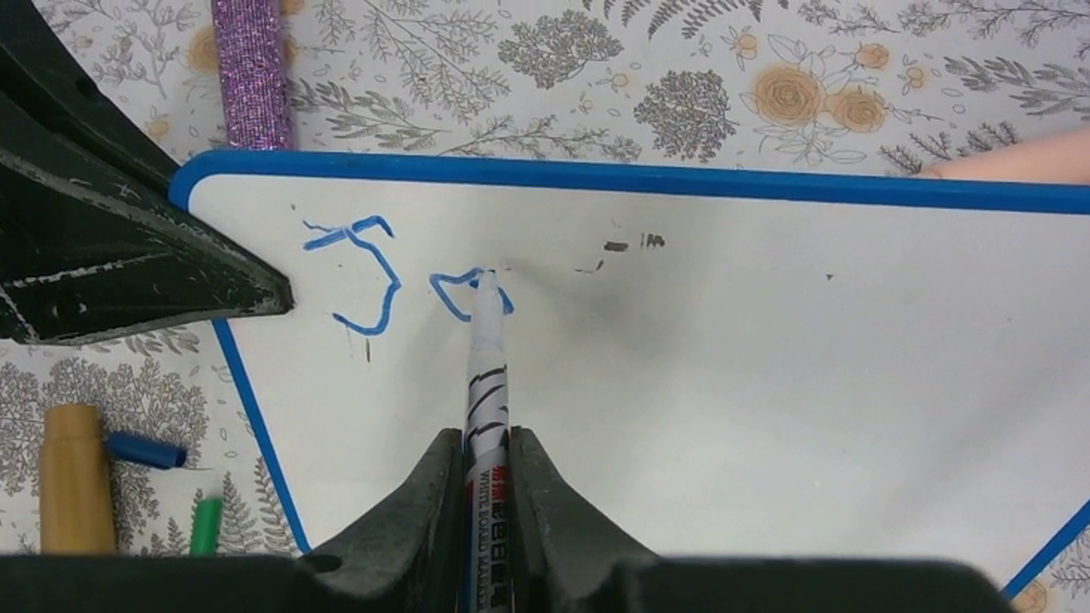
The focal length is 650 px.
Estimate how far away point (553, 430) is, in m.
0.233
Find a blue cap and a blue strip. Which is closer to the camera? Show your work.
Blue cap: pixel (133, 448), depth ≈ 34.5 cm
Blue strip: pixel (221, 324), depth ≈ 21.7 cm
Compare the depths: 21.7 < 34.5
Closer: blue strip
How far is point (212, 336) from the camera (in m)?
0.368
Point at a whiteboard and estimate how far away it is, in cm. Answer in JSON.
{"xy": [814, 376], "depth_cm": 20.2}
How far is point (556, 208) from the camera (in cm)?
17.3
